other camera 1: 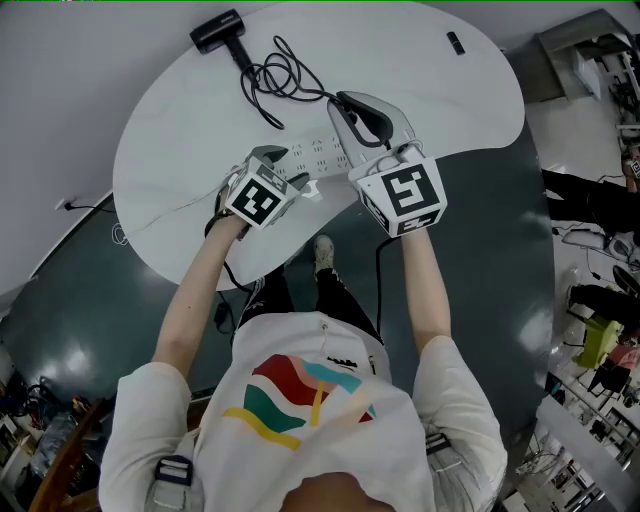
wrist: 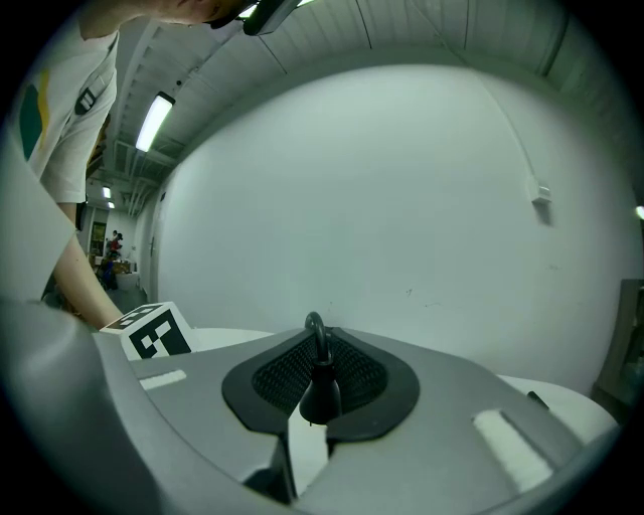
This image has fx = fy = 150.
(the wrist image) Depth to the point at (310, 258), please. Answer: approximately 52.6 centimetres
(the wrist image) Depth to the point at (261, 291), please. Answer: approximately 59.7 centimetres
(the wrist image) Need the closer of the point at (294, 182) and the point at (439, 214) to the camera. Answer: the point at (439, 214)
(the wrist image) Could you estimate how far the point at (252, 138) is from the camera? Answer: approximately 74.9 centimetres
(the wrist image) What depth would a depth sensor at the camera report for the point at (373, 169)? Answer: approximately 46.7 centimetres
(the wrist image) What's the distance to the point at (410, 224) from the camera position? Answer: approximately 41.5 centimetres
